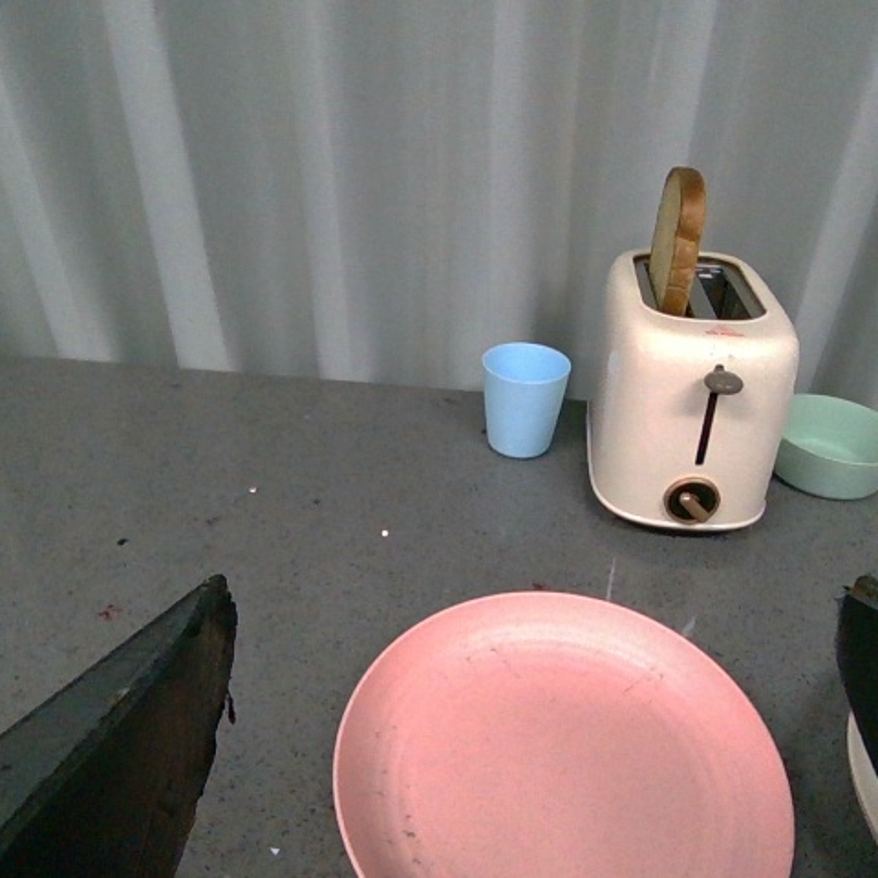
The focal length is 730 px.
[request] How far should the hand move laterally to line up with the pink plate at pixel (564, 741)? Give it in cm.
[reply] right by 4.6 centimeters
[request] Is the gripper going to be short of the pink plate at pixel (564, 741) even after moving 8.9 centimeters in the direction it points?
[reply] yes
